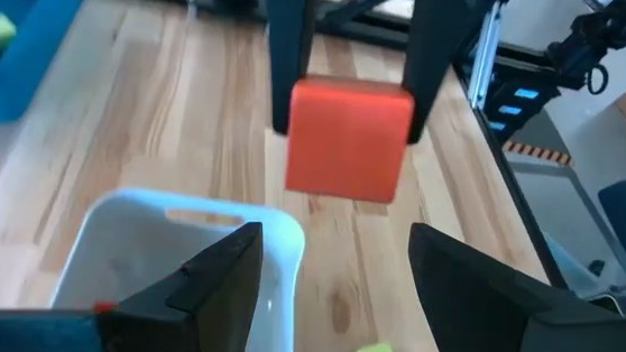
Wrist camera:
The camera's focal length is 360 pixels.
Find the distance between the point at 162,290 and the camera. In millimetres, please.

Its depth is about 64 millimetres.

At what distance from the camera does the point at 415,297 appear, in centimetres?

I'd say 34.1 centimetres.

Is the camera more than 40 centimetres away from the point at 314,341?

No.

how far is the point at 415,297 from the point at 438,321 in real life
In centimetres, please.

It comes to 27.1 centimetres.

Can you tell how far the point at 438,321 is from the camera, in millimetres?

90 millimetres from the camera.

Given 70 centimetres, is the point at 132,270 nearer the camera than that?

Yes.

